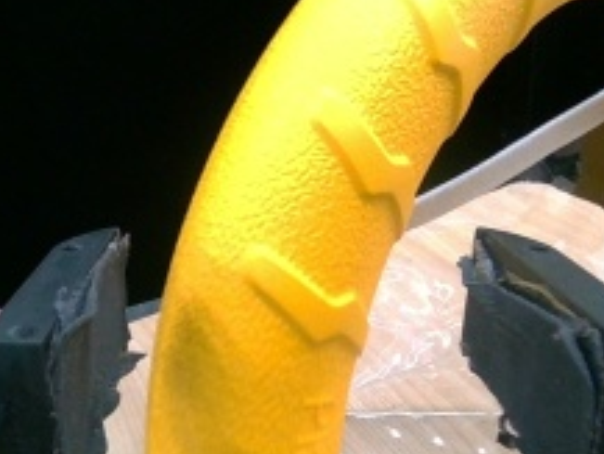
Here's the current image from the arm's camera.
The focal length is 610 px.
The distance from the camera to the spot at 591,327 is 0.08 m.
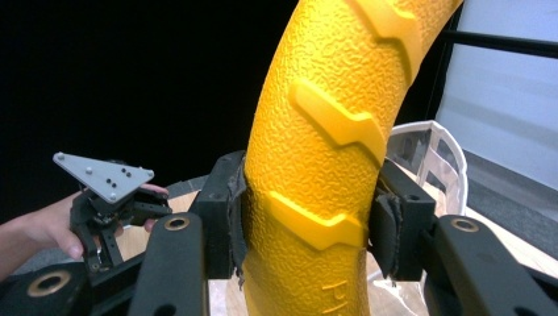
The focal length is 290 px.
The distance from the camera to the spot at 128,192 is 0.30 m.
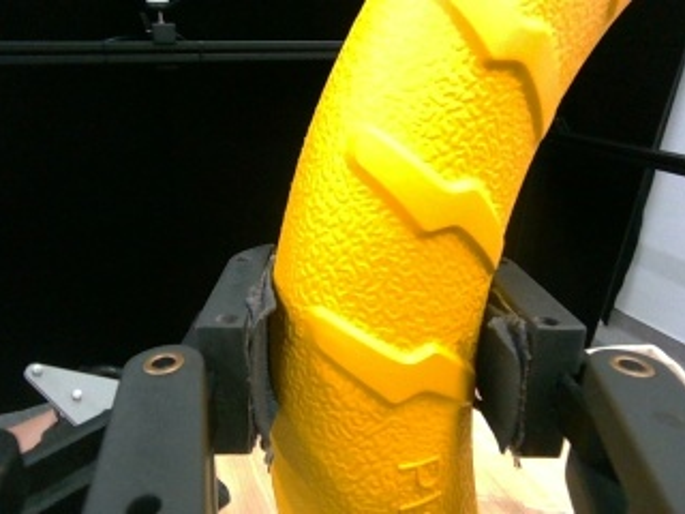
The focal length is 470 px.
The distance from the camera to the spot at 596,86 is 1.23 m.
